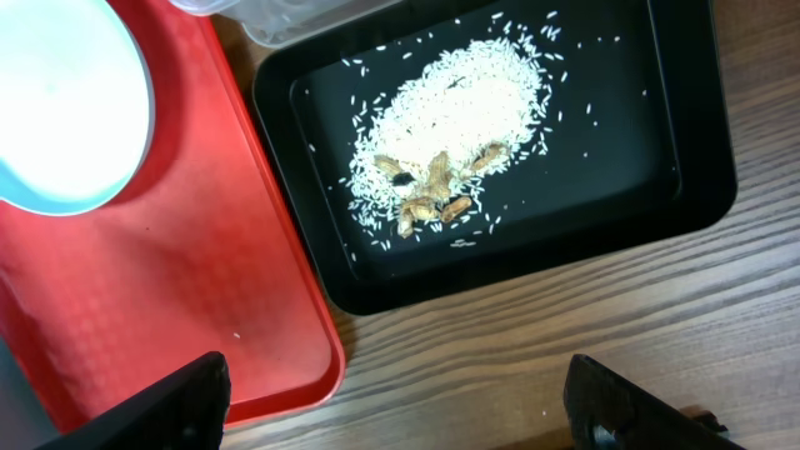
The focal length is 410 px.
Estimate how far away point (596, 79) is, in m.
0.269
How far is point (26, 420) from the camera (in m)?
0.372
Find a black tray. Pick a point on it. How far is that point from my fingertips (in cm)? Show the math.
Where the fingertips would meet: at (395, 373), depth: about 9.5 cm
Black tray: at (629, 186), depth: about 28.4 cm
Ahead = object depth - fingertip depth = 28.4 - 9.5 = 18.9 cm
Right of the fingertips: about 16.5 cm
Down from the fingertips: about -6.1 cm
Total distance = sqrt(ahead^2 + right^2 + down^2) = sqrt(18.9^2 + 16.5^2 + (-6.1)^2) = 25.8 cm
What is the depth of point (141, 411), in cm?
6.5
